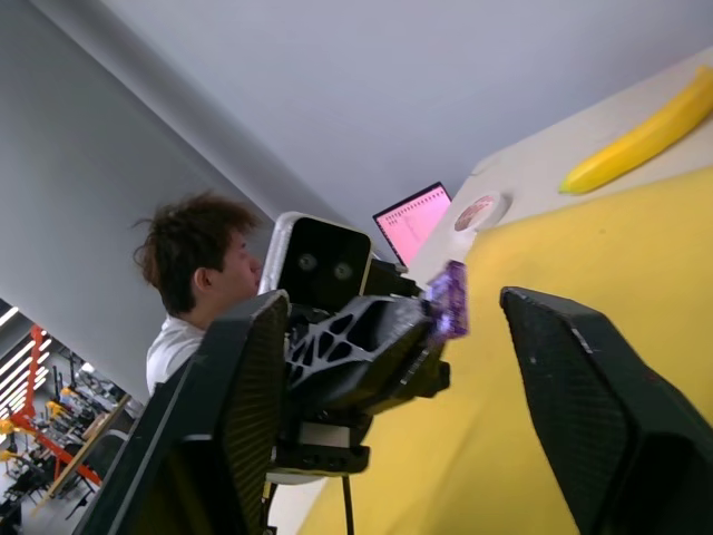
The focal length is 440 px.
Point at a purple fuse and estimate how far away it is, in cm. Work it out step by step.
Pixel: (447, 294)
Edges: (445, 265), (448, 339)
Apparent size = √((448 - 445)² + (339 - 265)²) = 74 px
True size ≈ 1.6 cm
Distance from the camera = focal length · true size / apparent size = 440 · 1.6 / 74 = 9.5 cm
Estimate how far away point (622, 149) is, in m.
0.484
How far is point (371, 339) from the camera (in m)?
0.117
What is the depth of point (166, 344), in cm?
86.8
